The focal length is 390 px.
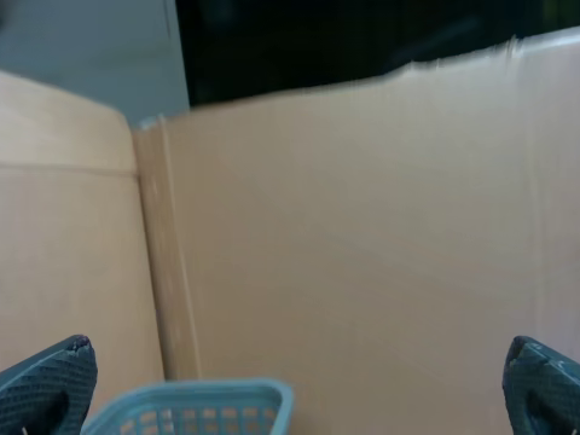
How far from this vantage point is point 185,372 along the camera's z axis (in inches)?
35.31

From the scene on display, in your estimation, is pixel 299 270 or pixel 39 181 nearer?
pixel 39 181

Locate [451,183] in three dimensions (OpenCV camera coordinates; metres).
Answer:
(0.271, -0.058, 0.658)

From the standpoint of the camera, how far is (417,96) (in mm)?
660

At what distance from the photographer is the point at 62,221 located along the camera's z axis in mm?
670

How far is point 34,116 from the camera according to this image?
636 millimetres

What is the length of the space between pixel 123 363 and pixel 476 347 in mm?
671

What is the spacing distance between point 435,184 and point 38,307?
67.3 centimetres

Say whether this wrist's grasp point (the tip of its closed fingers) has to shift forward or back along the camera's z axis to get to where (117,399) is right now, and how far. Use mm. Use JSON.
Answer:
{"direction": "forward", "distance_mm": 515}

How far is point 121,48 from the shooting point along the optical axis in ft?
8.82

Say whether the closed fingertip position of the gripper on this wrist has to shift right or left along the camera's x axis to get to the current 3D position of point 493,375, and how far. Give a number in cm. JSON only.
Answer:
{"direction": "right", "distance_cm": 4.4}

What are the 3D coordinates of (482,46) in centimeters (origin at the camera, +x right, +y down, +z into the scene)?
(107.4, -95.3, 216.8)

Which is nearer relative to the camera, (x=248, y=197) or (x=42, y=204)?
(x=42, y=204)

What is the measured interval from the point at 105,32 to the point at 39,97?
8.153 feet

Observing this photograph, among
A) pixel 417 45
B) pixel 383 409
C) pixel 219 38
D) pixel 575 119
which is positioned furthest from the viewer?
pixel 219 38

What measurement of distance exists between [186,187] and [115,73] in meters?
2.33

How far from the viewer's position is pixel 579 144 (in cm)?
59.3

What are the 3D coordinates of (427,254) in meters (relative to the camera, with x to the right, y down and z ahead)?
(0.239, 0.064, 0.684)

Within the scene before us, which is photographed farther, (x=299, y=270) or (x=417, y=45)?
(x=417, y=45)

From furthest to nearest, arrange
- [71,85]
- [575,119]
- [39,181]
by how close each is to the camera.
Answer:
[71,85] → [39,181] → [575,119]

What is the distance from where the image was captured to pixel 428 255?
26.89 inches

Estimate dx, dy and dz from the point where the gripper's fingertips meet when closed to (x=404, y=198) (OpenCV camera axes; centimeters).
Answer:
(20.0, -6.7, 59.1)

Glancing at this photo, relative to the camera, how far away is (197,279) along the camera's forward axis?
2.797ft

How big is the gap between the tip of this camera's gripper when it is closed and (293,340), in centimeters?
72.7

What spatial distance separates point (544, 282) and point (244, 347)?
57.4cm

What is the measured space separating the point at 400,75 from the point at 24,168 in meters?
0.63

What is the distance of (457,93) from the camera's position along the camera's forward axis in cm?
63.9
